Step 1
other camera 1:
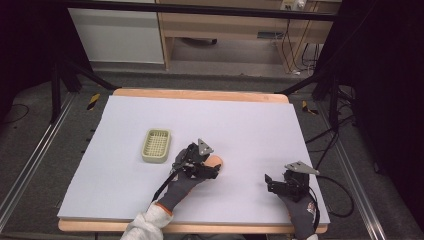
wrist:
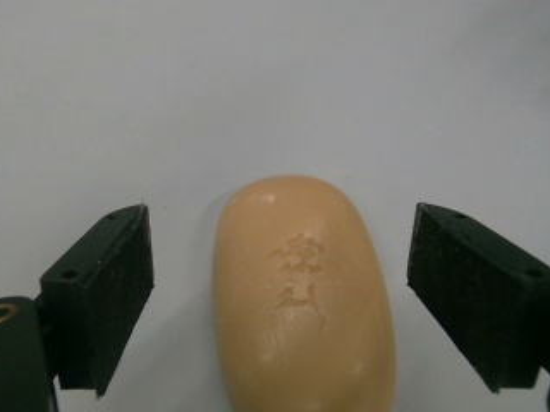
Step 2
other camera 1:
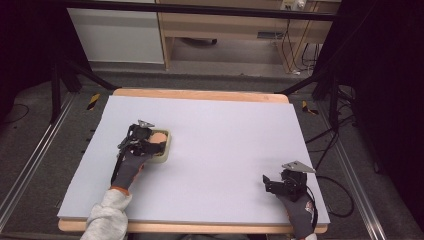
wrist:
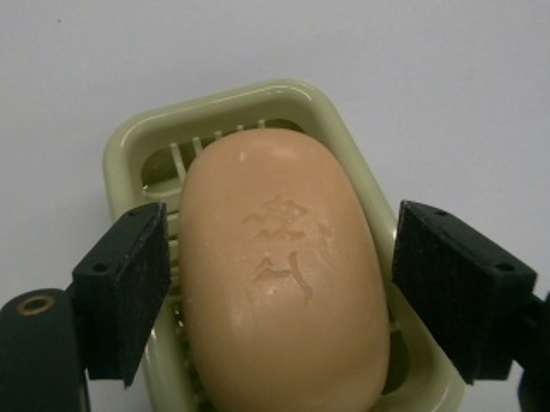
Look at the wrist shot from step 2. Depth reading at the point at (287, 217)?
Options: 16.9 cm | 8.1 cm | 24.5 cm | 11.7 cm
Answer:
8.1 cm
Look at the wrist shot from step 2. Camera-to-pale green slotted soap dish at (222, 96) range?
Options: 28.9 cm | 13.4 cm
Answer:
13.4 cm
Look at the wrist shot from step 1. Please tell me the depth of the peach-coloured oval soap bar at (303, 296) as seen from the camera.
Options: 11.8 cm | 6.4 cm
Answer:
11.8 cm
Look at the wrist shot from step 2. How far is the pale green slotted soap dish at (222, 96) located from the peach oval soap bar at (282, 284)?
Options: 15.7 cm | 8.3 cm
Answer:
8.3 cm
